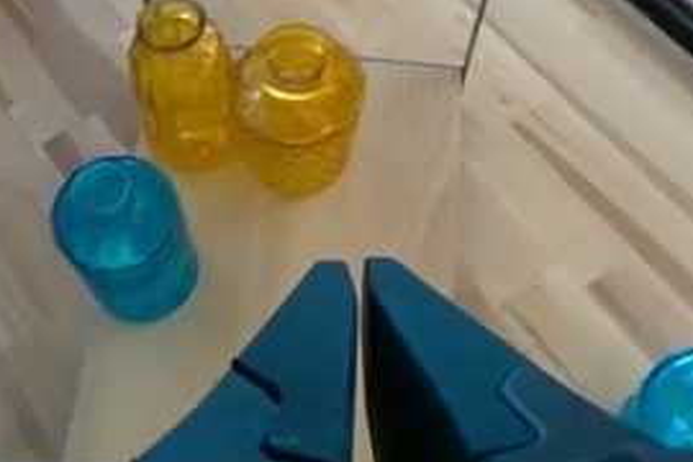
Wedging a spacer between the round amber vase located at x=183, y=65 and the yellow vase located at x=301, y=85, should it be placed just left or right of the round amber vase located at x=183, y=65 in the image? right
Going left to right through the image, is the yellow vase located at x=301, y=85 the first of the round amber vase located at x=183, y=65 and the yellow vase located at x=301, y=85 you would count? no
